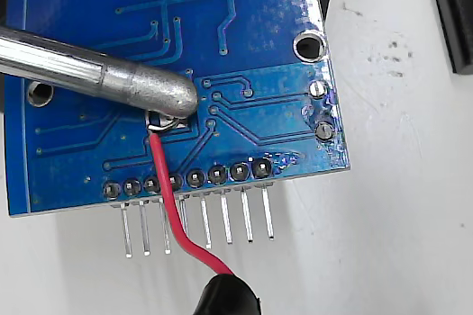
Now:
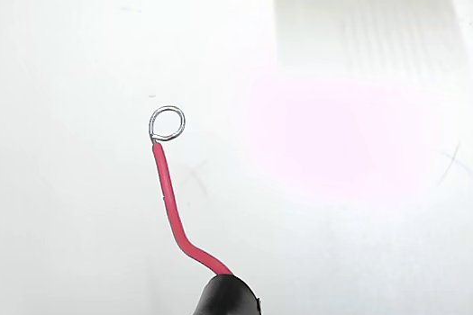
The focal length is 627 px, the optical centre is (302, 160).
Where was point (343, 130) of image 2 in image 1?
out of view
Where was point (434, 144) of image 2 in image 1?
out of view
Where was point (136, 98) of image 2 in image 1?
out of view
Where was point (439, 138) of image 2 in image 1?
out of view
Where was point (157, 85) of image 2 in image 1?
out of view
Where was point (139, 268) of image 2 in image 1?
out of view
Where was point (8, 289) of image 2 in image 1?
out of view
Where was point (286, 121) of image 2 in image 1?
out of view
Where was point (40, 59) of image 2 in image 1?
out of view
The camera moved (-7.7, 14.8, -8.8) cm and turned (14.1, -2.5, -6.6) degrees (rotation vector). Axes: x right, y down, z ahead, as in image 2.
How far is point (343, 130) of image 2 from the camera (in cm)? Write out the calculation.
Same point in image 1: out of view, so can't triangulate
Depth ≈ 26.6 cm
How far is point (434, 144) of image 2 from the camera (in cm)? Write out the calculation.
Same point in image 1: out of view, so can't triangulate
Depth ≈ 26.5 cm
